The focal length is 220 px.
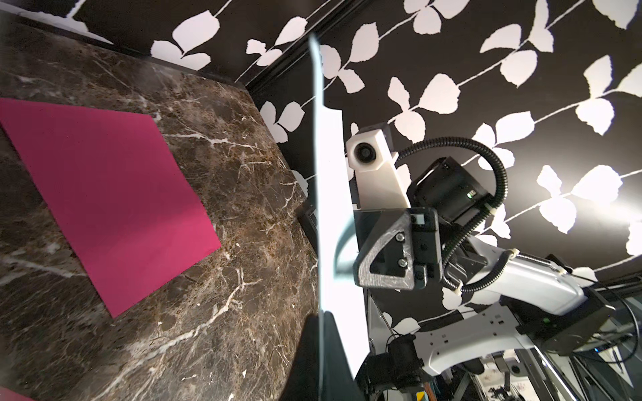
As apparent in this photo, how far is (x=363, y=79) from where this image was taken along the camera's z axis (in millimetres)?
679

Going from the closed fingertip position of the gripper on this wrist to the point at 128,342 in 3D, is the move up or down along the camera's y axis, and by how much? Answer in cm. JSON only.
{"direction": "down", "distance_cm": 7.6}

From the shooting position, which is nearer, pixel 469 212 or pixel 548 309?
pixel 469 212

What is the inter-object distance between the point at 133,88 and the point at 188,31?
168mm

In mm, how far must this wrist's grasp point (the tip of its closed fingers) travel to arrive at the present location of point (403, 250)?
116

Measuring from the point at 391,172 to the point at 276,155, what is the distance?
504mm

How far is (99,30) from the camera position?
12.92 inches

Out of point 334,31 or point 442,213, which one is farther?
point 334,31

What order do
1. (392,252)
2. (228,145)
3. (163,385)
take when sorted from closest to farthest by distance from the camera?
(392,252) → (163,385) → (228,145)

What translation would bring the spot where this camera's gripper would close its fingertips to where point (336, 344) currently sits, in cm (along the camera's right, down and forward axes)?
(0.7, -0.4, -2.1)

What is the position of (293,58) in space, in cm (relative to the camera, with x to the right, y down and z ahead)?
(-6.8, -39.5, 69.6)

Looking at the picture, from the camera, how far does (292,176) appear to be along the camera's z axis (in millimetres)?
697

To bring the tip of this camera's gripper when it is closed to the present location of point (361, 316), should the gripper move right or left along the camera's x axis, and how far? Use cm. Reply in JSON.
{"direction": "right", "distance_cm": 3.1}

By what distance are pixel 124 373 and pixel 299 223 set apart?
1.412 ft

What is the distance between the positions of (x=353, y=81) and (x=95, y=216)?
669mm

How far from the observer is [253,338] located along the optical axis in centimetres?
32.1

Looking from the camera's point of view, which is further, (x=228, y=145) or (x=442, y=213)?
(x=228, y=145)

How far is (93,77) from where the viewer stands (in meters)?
0.28

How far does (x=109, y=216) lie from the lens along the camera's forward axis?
0.23 metres

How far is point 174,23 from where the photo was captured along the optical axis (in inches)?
15.30

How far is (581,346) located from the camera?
1.082 feet

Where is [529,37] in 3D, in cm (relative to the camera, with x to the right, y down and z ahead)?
(54.2, -37.0, 56.5)

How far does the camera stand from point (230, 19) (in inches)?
17.77

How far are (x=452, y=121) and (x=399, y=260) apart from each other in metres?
0.62

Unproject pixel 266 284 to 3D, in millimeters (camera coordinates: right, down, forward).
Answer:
(-84, 147, 391)

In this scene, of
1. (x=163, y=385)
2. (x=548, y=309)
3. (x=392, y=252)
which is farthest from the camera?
(x=548, y=309)

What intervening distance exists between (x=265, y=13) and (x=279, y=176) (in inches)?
13.69
